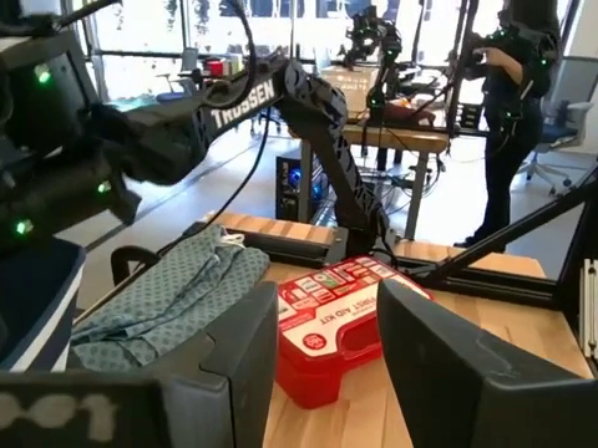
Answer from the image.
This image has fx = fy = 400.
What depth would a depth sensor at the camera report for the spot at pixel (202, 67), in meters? 4.595 meters
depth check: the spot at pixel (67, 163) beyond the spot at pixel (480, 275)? Nope
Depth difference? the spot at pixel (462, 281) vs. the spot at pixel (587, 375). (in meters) 0.178 meters
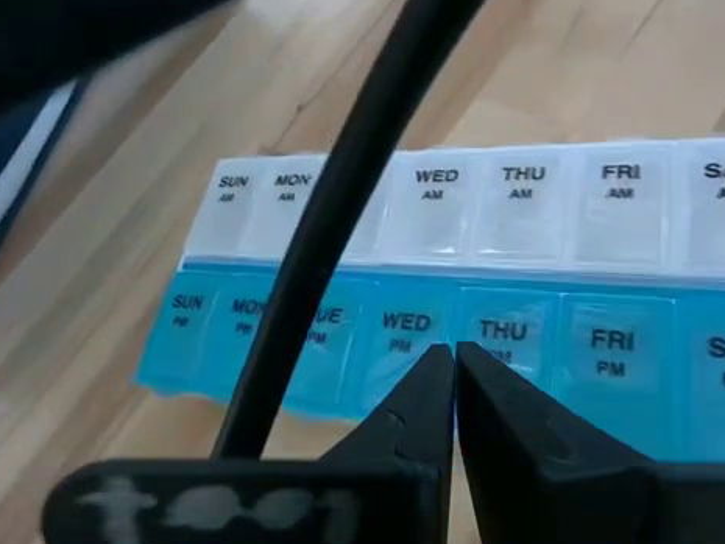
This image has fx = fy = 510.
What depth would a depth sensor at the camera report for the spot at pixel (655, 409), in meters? 0.103 meters
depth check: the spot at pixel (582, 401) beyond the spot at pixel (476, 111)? Nope
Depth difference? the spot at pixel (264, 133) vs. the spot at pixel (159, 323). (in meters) 0.078 meters
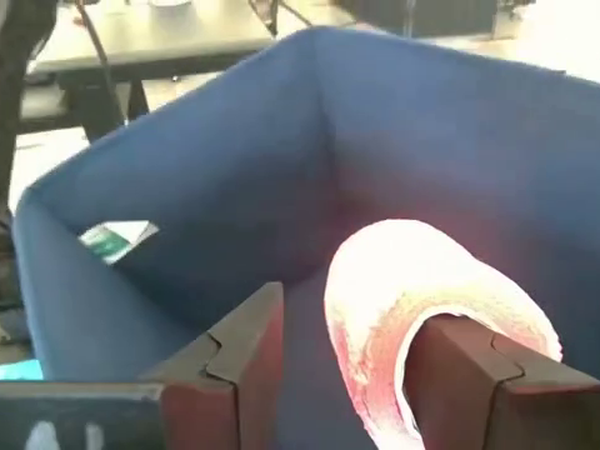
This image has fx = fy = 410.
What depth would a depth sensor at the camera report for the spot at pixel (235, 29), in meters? 0.910 meters
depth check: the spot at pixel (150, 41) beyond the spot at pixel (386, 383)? Yep
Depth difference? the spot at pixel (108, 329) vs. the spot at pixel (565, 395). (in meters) 0.187 meters
